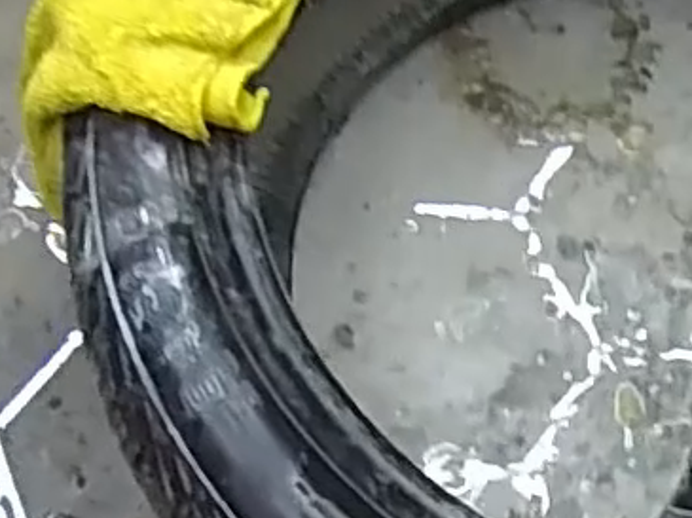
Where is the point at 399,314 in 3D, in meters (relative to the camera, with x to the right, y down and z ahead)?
(0.036, 0.037, 0.760)

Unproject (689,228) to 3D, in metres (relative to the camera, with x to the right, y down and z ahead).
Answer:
(0.239, -0.021, 0.770)

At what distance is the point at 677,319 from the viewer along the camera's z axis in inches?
29.18

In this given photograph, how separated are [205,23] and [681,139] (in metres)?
0.41

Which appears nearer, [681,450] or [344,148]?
[681,450]

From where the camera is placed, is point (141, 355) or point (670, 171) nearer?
point (141, 355)

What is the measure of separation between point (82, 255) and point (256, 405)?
11.5 centimetres

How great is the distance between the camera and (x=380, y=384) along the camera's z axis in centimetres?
73.4

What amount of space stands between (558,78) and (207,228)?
41.3cm

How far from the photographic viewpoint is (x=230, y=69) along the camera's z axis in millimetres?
522

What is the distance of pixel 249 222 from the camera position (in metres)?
0.52

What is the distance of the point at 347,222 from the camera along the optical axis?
30.80 inches

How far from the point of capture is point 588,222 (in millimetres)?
779

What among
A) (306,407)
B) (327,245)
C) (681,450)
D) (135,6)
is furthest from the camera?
(327,245)

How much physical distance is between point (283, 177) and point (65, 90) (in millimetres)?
256

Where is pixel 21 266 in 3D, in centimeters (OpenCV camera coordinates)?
(-22.0, 0.5, 79.4)

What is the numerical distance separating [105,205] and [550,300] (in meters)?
0.34

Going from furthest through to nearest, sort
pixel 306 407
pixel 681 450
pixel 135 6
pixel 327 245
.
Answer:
1. pixel 327 245
2. pixel 681 450
3. pixel 135 6
4. pixel 306 407

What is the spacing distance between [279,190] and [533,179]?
0.18 m

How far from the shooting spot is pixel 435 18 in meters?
0.82

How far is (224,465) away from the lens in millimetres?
463

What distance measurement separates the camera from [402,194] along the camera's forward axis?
0.79 metres
